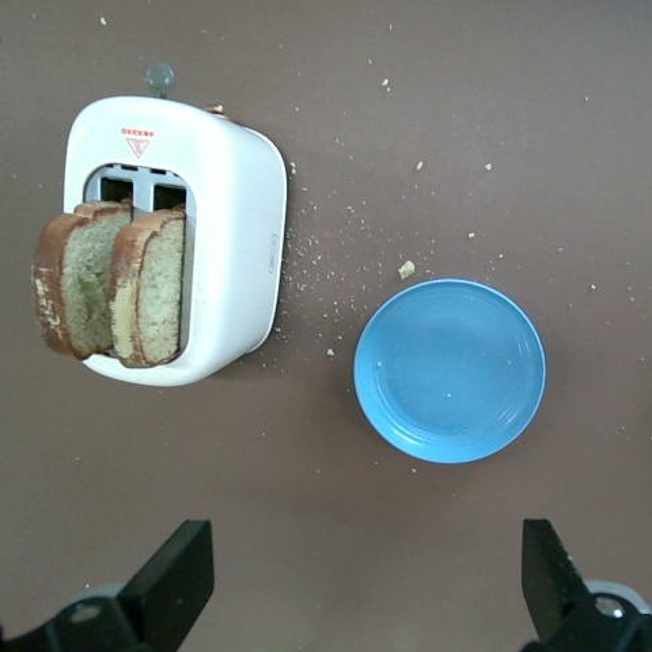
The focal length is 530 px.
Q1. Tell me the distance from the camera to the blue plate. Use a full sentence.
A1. Looking through the camera, the blue plate is about 56.2 cm away.

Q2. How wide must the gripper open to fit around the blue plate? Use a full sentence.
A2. The real-world width of the blue plate is close to 19.8 cm.

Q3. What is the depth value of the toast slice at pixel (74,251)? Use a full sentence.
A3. The camera is separated from the toast slice at pixel (74,251) by 34.3 cm.

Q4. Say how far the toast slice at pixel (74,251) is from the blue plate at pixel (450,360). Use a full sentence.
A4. As the crow flies, the toast slice at pixel (74,251) to the blue plate at pixel (450,360) is 35.5 cm.

